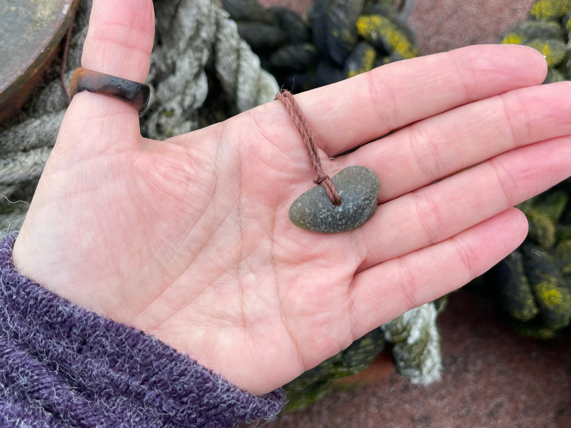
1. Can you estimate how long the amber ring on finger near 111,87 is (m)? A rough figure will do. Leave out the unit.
0.02
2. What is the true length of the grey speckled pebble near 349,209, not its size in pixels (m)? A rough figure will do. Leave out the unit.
0.03
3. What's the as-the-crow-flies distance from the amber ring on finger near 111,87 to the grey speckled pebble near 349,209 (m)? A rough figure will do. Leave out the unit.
0.07
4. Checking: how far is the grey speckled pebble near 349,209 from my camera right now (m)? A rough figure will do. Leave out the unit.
0.20
